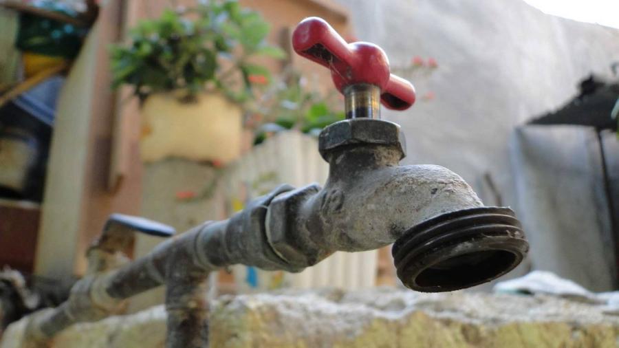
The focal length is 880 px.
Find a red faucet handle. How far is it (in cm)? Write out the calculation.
Location: (351, 61)
Edges: (296, 28), (413, 100)
Size in pixels = √((413 − 296)² + (100 − 28)²) = 137 px
Physical size ≈ 3.6 cm
Distance = focal length × physical size / size in pixels = 880 × 3.6 / 137 = 23.1 cm
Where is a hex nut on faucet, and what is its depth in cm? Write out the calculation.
Location: (360, 135)
Edges: (318, 137), (402, 133)
Size in pixels = √((402 − 318)² + (137 − 133)²) = 84 px
Physical size ≈ 2.2 cm
Distance = focal length × physical size / size in pixels = 880 × 2.2 / 84 = 23.0 cm
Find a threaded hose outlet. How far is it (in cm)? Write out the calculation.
Location: (459, 249)
Edges: (396, 266), (523, 233)
Size in pixels = √((523 − 396)² + (266 − 233)²) = 131 px
Physical size ≈ 2.9 cm
Distance = focal length × physical size / size in pixels = 880 × 2.9 / 131 = 19.5 cm
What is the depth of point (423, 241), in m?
0.192
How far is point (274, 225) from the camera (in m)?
0.237
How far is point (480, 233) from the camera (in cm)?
18.9
